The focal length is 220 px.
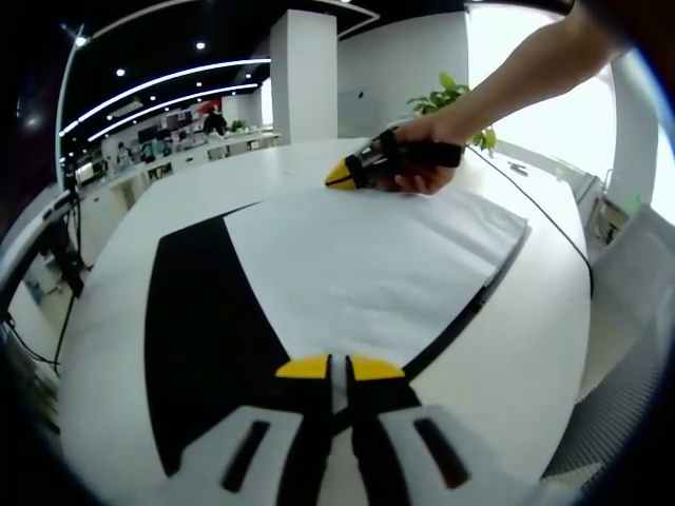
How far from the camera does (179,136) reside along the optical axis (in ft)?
10.160

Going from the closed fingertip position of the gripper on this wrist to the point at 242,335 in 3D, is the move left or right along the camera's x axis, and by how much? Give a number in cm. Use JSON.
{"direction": "left", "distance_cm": 7.1}

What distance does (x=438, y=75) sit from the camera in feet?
6.135

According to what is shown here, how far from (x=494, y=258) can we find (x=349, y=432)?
198mm

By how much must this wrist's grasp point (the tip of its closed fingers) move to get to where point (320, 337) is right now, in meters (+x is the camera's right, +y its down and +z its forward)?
(-0.016, -0.004, 0.018)

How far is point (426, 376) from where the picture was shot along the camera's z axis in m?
0.109

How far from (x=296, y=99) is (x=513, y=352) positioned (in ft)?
9.847

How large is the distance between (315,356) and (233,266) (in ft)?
0.452

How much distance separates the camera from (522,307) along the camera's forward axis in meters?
0.142

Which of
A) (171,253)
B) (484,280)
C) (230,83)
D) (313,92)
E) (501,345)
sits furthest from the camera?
(230,83)

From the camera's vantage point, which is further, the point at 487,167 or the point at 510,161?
the point at 510,161

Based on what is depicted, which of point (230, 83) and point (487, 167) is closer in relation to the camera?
point (487, 167)

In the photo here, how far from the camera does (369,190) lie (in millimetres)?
334

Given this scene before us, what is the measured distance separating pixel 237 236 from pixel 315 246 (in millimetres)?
102

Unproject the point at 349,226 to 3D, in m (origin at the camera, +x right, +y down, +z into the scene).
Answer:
(0.011, -0.030, 0.248)

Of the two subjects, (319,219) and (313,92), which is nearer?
(319,219)

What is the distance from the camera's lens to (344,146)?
85.1 cm

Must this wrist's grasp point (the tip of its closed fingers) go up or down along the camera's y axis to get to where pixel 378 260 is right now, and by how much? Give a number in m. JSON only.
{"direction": "up", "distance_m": 0.051}

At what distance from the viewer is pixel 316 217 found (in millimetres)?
270

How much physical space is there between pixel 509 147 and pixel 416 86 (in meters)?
1.431

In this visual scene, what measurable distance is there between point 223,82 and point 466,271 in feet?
24.372

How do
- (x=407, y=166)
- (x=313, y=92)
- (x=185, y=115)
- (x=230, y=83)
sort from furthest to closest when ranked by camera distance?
(x=230, y=83)
(x=185, y=115)
(x=313, y=92)
(x=407, y=166)

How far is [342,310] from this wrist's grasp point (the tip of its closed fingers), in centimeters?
4.1

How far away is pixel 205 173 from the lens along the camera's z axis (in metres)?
0.602

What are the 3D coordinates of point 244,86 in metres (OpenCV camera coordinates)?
(-2.905, -5.021, 4.869)

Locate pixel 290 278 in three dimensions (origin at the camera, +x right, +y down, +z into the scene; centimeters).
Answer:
(-4.1, 2.2, 18.1)

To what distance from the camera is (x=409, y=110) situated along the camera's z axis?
2426 mm
